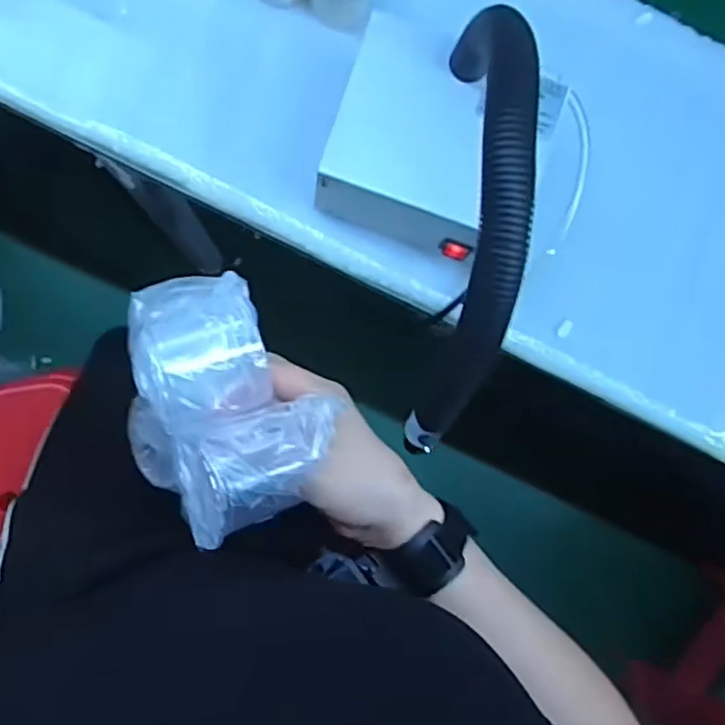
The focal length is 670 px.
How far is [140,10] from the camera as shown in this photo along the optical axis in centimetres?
58.8

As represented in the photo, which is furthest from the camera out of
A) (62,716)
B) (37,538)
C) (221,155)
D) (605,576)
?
(605,576)

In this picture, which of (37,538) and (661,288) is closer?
(37,538)

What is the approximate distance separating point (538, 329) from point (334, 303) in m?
0.75

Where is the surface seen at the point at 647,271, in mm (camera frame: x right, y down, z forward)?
(272, -86, 644)

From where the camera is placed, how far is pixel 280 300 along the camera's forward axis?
1379 millimetres

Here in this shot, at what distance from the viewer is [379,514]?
36.6 centimetres

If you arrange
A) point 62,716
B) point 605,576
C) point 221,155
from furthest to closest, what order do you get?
1. point 605,576
2. point 221,155
3. point 62,716

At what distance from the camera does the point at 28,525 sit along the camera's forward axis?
55.3 centimetres

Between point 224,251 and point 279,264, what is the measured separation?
12.2cm

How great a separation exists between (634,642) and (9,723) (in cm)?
120.4

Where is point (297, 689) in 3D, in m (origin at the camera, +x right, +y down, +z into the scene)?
(-0.030, 0.152, 0.309)

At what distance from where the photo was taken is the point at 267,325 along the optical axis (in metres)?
1.41

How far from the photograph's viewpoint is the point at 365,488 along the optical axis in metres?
0.37

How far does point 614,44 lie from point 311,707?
609 millimetres

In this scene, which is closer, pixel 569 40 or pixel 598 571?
pixel 569 40

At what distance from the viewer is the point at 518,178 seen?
34.9 cm

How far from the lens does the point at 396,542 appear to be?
14.61 inches

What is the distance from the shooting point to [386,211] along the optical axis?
1.874 ft

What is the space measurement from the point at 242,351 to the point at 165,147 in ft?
1.17

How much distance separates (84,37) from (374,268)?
0.32 m

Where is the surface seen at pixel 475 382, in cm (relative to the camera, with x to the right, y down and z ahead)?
(6.8, 1.2, 40.5)

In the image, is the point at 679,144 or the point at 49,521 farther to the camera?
the point at 679,144
